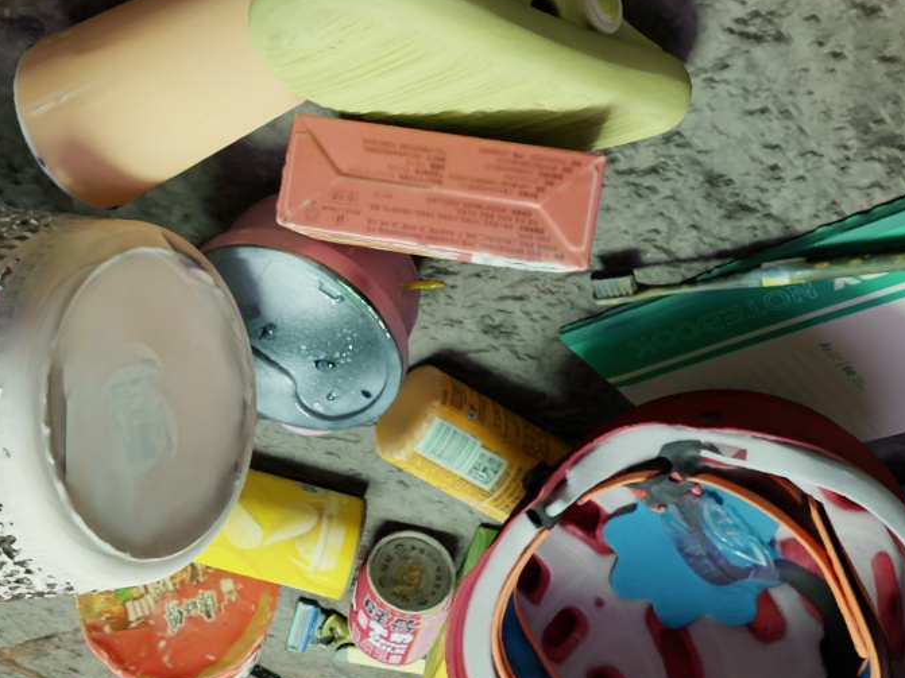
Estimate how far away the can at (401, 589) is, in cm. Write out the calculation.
Opposite edges: (420, 531), (382, 663)
True span ≈ 9.5 cm
Span in the image = √((420 − 382)² + (663 − 531)²) = 137 px
Focal length ≈ 1240 px
Distance = focal length × true span / span in the image = 1240 × 9.5 / 137 = 86.0 cm
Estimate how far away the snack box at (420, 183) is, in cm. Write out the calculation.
Opposite edges: (282, 173), (596, 219)
True span ≈ 12.8 cm
Span in the image = √((596 − 282)² + (219 − 173)²) = 317 px
Distance = focal length × true span / span in the image = 1240 × 12.8 / 317 = 50.1 cm
